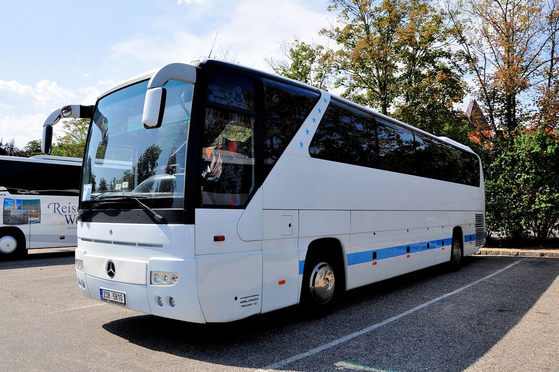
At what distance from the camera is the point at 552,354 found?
477 centimetres

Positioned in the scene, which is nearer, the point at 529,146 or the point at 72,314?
the point at 72,314

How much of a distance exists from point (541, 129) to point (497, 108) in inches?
76.3

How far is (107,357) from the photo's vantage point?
454 centimetres

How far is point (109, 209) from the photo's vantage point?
5113 mm

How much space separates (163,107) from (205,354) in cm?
271

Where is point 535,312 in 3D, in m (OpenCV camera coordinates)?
(4.06, 2.00, 6.69)

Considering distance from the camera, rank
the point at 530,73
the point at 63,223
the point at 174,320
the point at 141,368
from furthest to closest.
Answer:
the point at 530,73
the point at 63,223
the point at 174,320
the point at 141,368

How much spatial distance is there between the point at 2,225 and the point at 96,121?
9463 millimetres

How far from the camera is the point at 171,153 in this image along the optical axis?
4.68 metres

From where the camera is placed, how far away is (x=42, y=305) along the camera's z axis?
7.02 meters

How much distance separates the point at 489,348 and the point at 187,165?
4.07m

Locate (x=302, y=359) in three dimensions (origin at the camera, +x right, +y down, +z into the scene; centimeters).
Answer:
(24, 187, 456)

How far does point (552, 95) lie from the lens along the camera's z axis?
1560cm

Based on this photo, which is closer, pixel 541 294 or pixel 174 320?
pixel 174 320

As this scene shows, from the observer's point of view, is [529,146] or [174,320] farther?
[529,146]

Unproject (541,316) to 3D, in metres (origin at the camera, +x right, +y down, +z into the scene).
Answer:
(3.98, 1.99, 6.43)

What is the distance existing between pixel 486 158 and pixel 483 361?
1423 centimetres

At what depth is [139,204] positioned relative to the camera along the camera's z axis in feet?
15.4

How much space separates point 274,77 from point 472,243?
9.59m

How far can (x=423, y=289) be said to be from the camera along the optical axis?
28.6ft

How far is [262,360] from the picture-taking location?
452cm

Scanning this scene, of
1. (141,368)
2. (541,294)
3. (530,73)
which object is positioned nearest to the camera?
(141,368)
